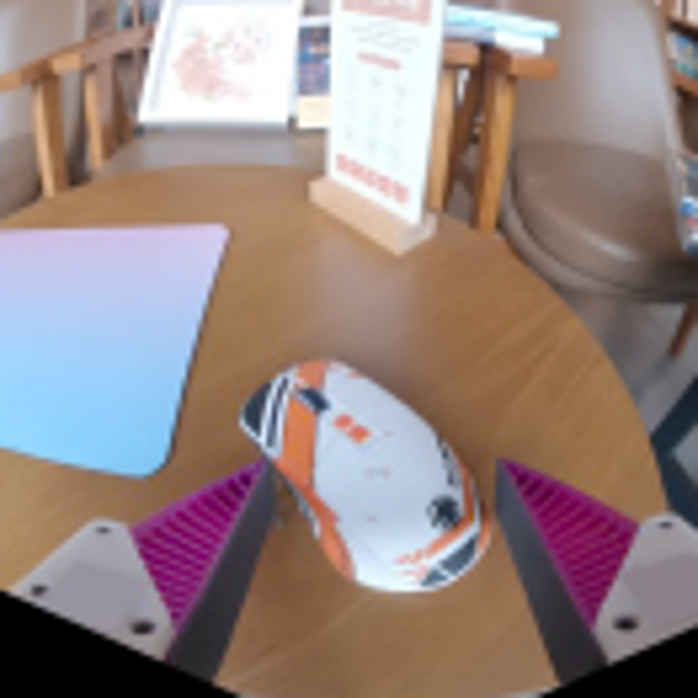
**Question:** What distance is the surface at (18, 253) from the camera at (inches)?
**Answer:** Its depth is about 12 in.

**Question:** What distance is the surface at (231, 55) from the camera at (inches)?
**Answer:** Its depth is about 28 in.

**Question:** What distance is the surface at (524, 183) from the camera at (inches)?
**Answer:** Its depth is about 25 in.

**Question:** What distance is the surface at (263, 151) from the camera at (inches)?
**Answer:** Its depth is about 27 in.

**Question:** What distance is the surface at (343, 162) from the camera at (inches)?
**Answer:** Its depth is about 14 in.

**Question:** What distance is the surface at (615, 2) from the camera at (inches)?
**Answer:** Its depth is about 26 in.

